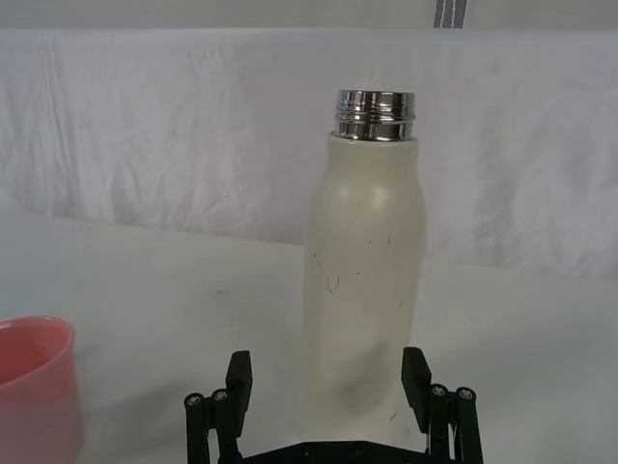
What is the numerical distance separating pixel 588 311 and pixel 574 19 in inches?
20.23

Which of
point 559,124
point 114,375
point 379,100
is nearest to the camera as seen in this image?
point 379,100

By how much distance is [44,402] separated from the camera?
208mm

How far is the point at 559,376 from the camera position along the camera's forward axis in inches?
12.94

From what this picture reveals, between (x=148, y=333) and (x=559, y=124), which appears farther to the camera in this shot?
(x=559, y=124)

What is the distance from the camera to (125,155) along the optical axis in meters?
0.670

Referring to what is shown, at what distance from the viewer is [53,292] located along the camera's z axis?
0.440m

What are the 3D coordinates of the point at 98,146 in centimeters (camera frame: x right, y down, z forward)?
(-38.4, -16.4, 67.6)

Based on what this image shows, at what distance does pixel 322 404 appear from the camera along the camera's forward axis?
0.228 meters

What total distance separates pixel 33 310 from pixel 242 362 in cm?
36.3

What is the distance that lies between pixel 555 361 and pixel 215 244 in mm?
456

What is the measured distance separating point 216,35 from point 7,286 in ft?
1.458

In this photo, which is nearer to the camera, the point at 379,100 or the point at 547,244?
the point at 379,100

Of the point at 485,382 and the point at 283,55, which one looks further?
the point at 283,55

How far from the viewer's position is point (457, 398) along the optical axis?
0.142m

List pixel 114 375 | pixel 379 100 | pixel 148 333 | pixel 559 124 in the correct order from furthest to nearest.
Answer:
pixel 559 124 → pixel 148 333 → pixel 114 375 → pixel 379 100

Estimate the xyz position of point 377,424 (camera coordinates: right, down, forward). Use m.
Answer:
(0.039, 0.112, 0.228)

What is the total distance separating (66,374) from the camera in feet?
0.729

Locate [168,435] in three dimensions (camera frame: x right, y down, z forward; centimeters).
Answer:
(-10.0, 13.7, 26.2)

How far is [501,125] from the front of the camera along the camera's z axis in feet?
1.736

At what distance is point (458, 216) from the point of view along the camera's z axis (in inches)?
23.00

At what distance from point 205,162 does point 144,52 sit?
195mm

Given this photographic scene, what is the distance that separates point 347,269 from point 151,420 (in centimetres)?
19.6
